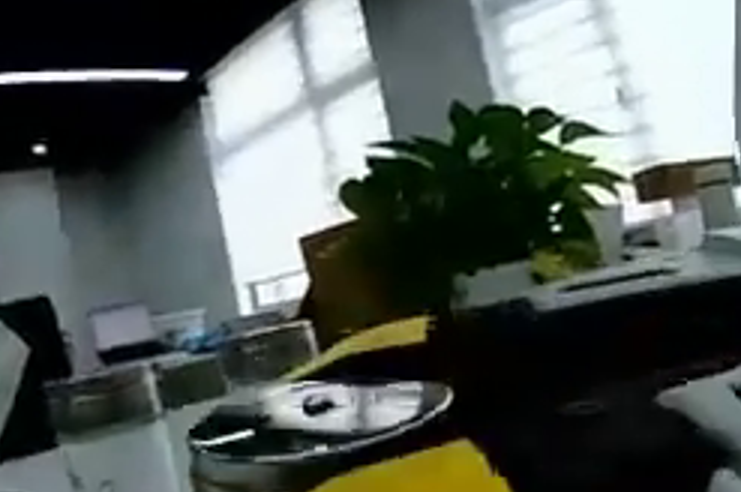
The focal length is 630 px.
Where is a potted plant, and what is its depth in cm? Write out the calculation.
Location: (496, 196)
Opposite edges: (357, 233), (598, 160)
Size in the image = sqrt((598 - 357)^2 + (233 - 160)^2) = 252 px
Physical size: about 33.9 cm
Depth = focal length * physical size / size in the image = 630 * 33.9 / 252 = 84.8 cm
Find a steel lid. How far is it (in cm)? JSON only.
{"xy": [301, 421], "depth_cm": 9.2}
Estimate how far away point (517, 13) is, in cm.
242.5
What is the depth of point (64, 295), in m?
4.672
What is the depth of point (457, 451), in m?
0.069
